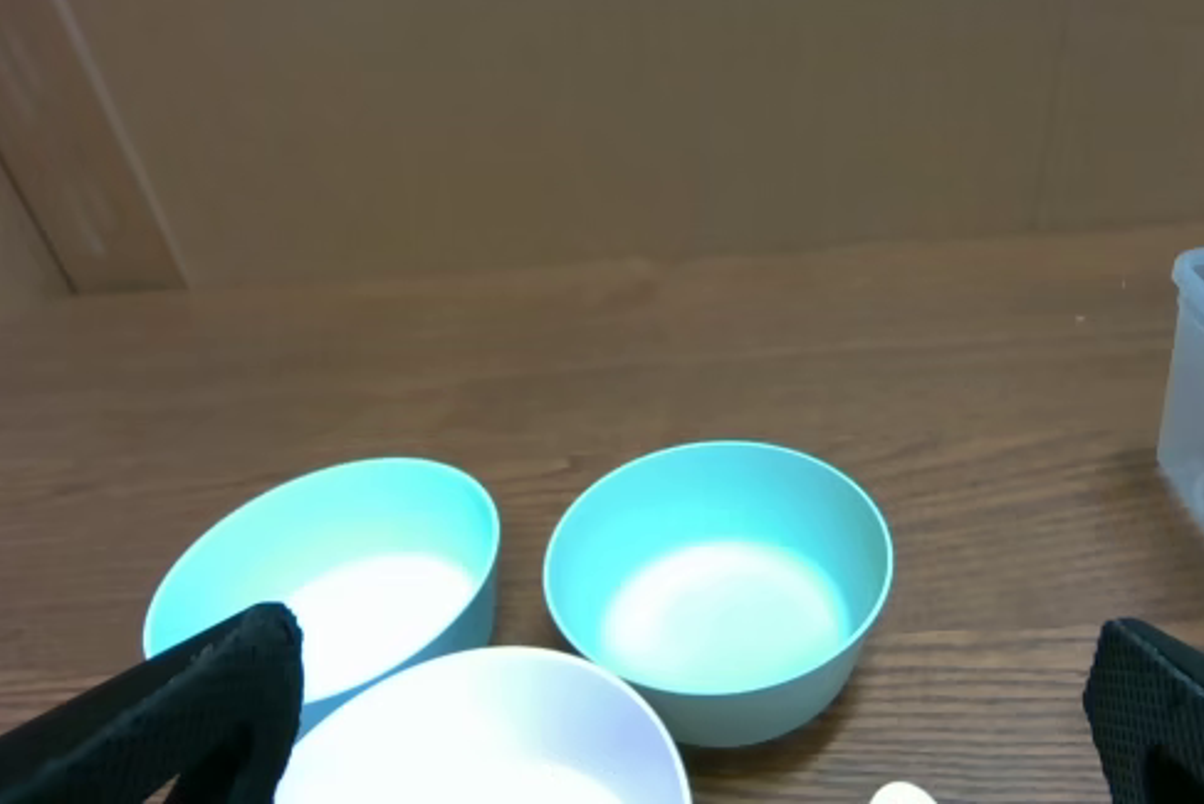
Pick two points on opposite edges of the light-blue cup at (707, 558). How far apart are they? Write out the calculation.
Physical span ≈ 11.7 cm
Endpoints: (612, 472), (845, 683)
Span in the image = √((845 - 612)² + (683 - 472)²) = 314 px
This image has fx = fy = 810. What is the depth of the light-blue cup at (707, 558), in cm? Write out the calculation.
Depth = focal length · physical span / span in the image = 810 · 11.7 / 314 = 30.2 cm
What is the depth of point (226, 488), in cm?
40.6
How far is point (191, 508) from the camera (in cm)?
39.5
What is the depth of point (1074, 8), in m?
0.522
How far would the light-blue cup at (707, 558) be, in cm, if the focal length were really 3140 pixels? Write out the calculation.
Depth = focal length · physical span / span in the image = 3140 · 11.7 / 314 = 117.0 cm
